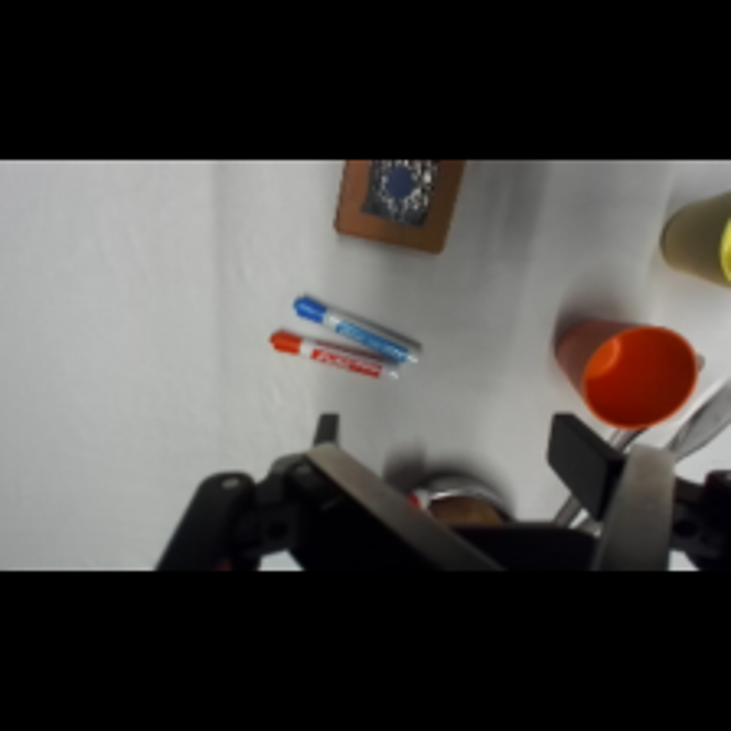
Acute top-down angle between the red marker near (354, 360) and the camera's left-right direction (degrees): 16
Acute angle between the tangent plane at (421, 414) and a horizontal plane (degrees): 0
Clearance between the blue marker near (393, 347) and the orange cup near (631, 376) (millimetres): 120
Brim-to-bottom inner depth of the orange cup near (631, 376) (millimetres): 74
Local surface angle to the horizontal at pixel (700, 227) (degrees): 81
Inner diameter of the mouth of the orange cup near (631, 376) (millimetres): 77
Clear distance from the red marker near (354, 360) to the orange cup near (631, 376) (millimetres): 142
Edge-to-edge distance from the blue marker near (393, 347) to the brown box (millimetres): 68
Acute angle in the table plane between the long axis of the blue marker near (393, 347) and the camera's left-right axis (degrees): 26
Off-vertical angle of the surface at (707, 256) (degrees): 10
